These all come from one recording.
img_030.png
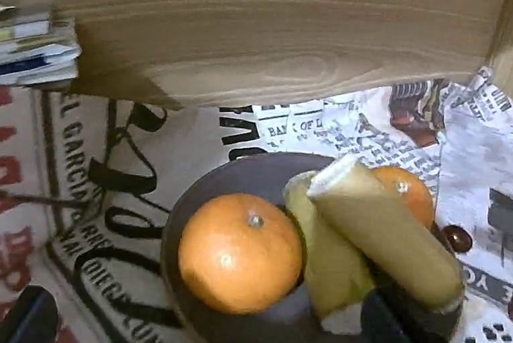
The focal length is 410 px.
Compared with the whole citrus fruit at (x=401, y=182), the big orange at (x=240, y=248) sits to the left in the photo.
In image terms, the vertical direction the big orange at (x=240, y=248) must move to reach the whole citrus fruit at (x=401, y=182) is up.
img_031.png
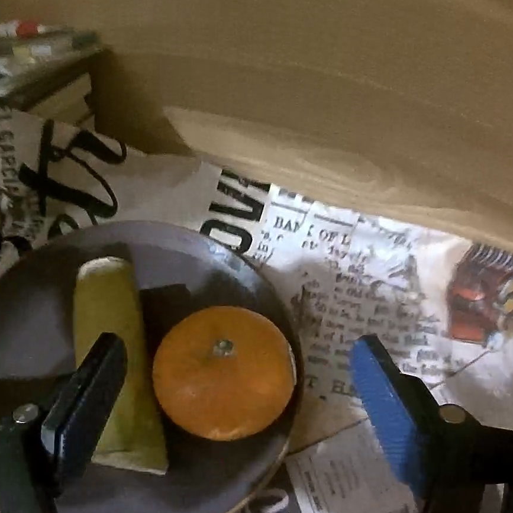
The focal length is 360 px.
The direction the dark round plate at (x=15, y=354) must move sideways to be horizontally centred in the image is right.
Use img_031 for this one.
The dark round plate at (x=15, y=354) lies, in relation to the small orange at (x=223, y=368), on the left side of it in the image.
